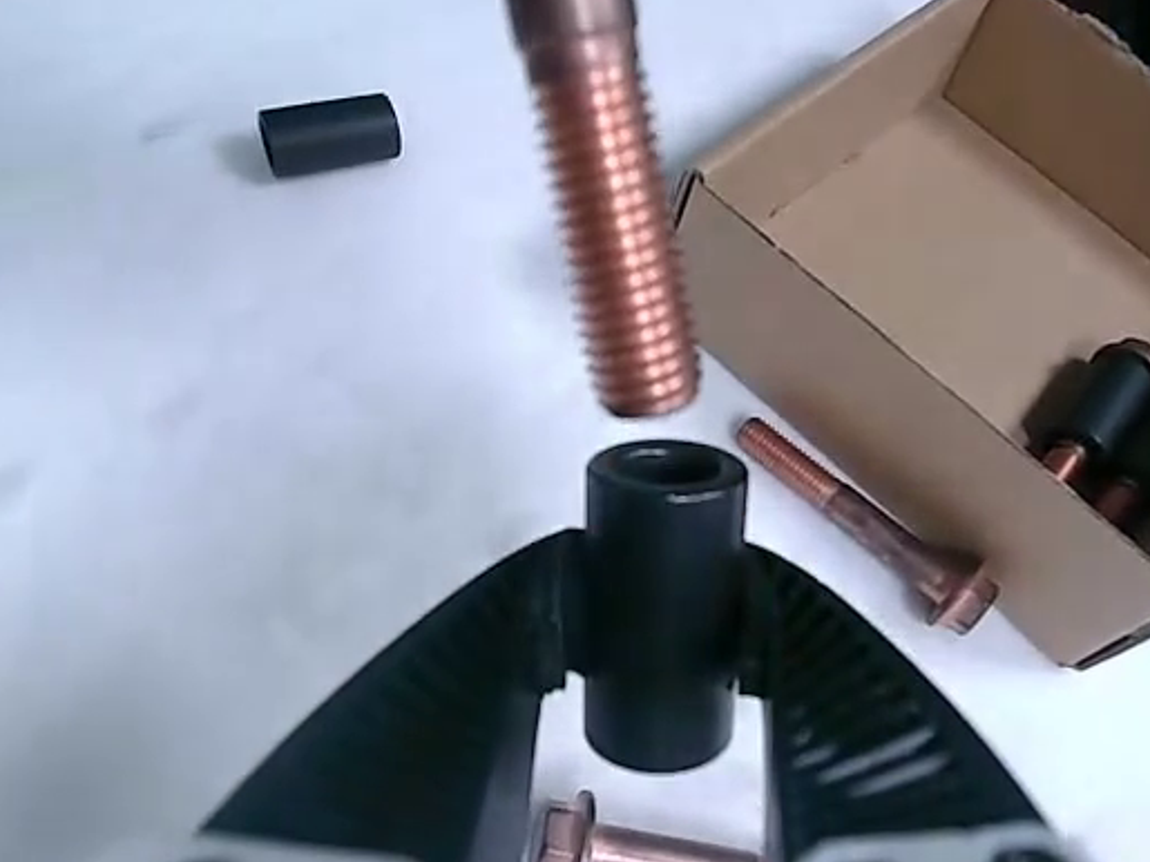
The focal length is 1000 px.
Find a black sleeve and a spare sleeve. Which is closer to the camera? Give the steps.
Black sleeve: pixel (659, 543), depth ≈ 11.5 cm
Spare sleeve: pixel (331, 135), depth ≈ 27.0 cm
Depths: 11.5 < 27.0
Closer to the camera: black sleeve
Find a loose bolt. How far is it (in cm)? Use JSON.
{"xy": [641, 858], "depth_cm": 20.1}
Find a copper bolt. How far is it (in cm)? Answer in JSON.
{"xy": [604, 219], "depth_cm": 9.3}
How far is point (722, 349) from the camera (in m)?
0.276
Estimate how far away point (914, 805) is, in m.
0.086
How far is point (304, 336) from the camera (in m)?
0.251
